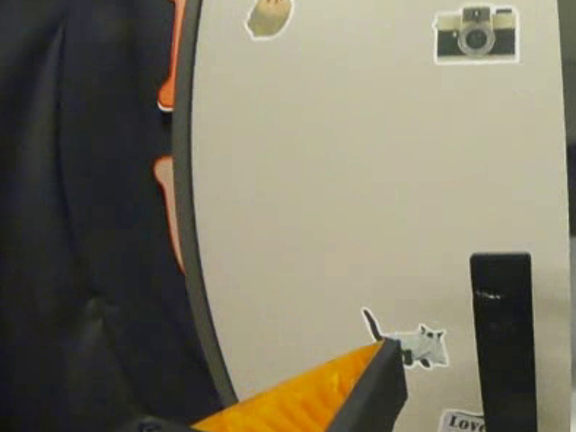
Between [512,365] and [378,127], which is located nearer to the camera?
[512,365]

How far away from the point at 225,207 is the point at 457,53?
7.70 inches

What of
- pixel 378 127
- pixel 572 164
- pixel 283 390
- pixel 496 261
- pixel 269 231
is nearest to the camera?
pixel 283 390

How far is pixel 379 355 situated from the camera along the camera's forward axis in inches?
6.02

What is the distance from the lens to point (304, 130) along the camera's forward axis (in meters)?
0.29

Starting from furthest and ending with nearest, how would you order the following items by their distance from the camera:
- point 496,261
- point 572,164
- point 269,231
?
1. point 572,164
2. point 269,231
3. point 496,261

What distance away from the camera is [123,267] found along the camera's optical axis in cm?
108.2

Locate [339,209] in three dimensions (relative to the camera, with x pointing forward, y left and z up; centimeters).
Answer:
(28.5, -3.1, 0.5)

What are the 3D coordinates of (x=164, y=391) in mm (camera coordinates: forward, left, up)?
(1113, 370, -503)

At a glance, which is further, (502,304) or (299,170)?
(299,170)

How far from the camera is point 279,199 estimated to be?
307mm

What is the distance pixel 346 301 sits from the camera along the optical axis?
0.965ft

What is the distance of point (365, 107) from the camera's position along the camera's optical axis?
266 mm

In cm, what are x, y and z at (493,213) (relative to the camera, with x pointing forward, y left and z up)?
(23.6, -11.1, 0.0)

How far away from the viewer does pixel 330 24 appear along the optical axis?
273 millimetres

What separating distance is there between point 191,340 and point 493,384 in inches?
40.62

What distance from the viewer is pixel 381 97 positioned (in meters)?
0.26

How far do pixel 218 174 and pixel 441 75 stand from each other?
174mm

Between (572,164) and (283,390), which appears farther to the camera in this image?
(572,164)

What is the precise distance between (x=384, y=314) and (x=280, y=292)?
2.93 inches

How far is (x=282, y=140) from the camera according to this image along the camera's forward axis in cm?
30.0

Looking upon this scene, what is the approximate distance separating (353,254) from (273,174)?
0.254ft
